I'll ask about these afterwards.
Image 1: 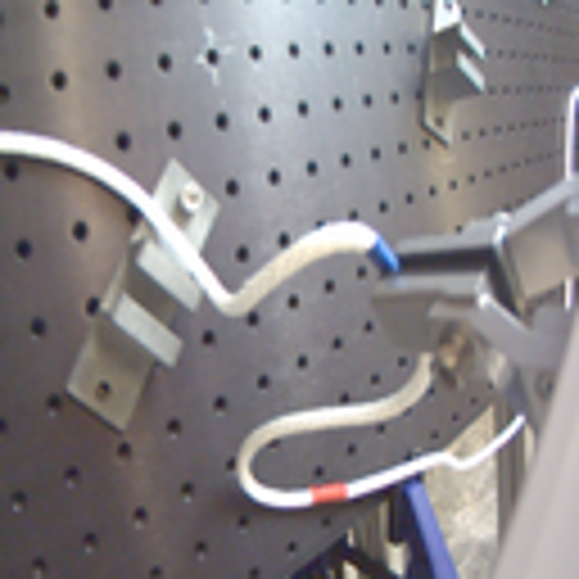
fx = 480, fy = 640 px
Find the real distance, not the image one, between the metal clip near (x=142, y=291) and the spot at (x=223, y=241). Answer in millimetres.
44 mm
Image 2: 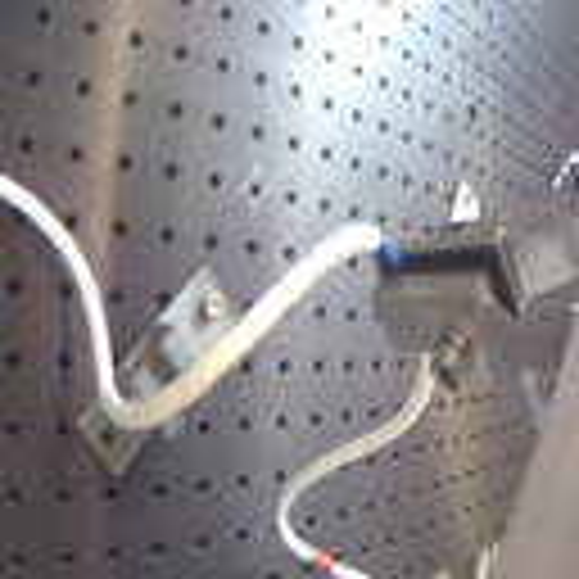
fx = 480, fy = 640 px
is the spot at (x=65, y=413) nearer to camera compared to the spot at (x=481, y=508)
yes
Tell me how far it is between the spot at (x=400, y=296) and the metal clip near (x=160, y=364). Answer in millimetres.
141 mm
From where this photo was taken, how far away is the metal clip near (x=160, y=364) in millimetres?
226 mm
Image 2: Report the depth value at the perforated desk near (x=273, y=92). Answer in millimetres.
267 mm
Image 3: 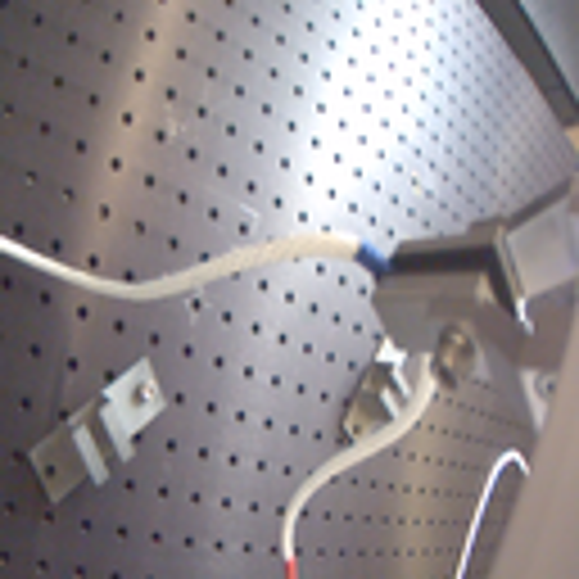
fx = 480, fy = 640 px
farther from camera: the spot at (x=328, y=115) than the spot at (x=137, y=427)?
yes
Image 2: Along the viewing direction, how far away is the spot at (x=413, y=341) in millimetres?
129 mm
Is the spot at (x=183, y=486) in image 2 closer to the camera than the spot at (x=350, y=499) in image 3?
yes
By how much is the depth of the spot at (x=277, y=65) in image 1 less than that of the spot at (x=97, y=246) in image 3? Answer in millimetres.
39 mm
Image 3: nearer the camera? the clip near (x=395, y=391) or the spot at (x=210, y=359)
the spot at (x=210, y=359)
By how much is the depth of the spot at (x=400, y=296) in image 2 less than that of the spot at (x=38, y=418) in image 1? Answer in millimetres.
49 mm
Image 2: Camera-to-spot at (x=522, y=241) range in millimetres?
108 mm
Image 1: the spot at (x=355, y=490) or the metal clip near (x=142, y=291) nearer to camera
the metal clip near (x=142, y=291)
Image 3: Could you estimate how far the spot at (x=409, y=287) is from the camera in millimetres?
122 mm
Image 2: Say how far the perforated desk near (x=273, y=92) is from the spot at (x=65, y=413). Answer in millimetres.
173 mm
